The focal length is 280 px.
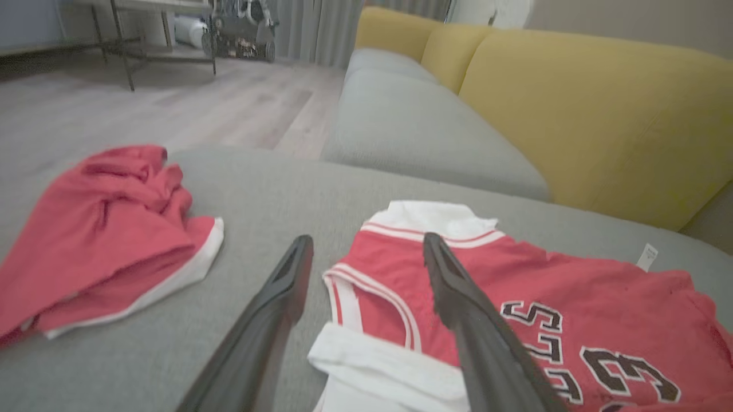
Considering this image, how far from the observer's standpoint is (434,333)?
22.0 centimetres

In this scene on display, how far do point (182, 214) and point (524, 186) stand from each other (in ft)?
2.21

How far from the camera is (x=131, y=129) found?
1176 millimetres

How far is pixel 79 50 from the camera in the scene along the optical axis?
6.443 ft

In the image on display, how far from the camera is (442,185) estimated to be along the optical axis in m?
0.46

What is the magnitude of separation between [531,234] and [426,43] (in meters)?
2.63

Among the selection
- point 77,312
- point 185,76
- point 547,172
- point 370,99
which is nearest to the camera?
point 77,312

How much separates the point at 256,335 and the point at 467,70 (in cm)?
171.1

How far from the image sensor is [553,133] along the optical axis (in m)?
0.75

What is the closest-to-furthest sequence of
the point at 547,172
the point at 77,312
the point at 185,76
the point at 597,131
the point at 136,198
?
the point at 77,312 < the point at 136,198 < the point at 597,131 < the point at 547,172 < the point at 185,76

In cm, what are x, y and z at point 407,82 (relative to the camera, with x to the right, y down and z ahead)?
(18.5, -61.6, 125.5)

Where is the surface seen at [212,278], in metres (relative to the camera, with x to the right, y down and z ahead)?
(-0.128, 0.050, 0.230)

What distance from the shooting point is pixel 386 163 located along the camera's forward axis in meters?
0.61

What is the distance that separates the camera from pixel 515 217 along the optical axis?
0.40m

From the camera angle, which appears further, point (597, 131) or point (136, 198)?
point (597, 131)

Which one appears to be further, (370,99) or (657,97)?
(370,99)

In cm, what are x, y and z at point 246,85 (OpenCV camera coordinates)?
(-88.7, -98.5, 204.5)

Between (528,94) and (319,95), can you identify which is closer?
(528,94)

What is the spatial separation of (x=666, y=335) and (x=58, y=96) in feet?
7.35

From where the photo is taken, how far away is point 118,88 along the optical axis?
151.5 cm

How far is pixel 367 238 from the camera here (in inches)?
11.41

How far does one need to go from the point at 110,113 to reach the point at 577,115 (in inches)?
72.49

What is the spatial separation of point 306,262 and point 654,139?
2.467 ft
